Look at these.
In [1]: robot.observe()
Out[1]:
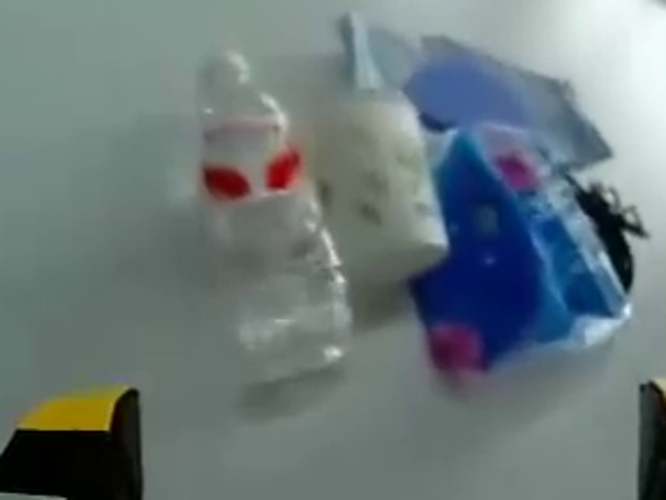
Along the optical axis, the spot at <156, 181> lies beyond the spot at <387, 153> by 3 centimeters.
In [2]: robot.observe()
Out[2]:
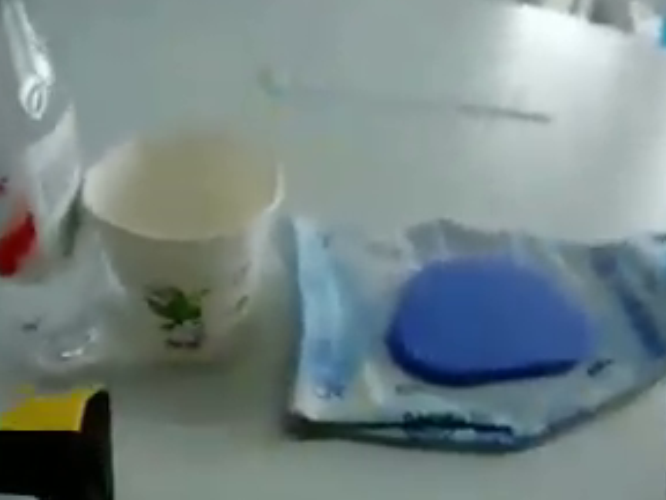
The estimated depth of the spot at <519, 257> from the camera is 27 centimeters.
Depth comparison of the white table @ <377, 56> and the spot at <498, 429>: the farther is the white table @ <377, 56>.
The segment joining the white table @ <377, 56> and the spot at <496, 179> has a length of 24 centimeters.
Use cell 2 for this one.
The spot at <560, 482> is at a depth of 18 centimeters.
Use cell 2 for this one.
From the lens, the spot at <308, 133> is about 37 centimeters away.
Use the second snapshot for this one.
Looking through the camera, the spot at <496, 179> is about 36 centimeters away.
